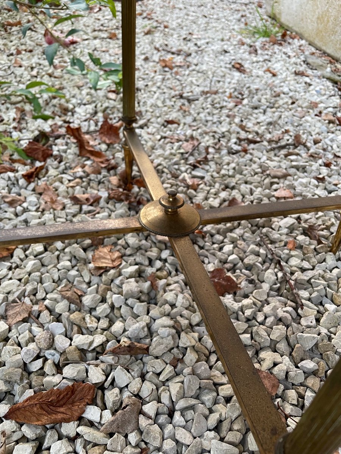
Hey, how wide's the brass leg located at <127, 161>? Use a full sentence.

The width across the brass leg located at <127, 161> works out to 1.3 cm.

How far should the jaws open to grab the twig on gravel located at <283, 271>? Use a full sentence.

Edge to edge, the twig on gravel located at <283, 271> spans 0.4 cm.

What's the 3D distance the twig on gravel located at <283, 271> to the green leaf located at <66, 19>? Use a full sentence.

The vector from the twig on gravel located at <283, 271> to the green leaf located at <66, 19> has a length of 55.8 cm.

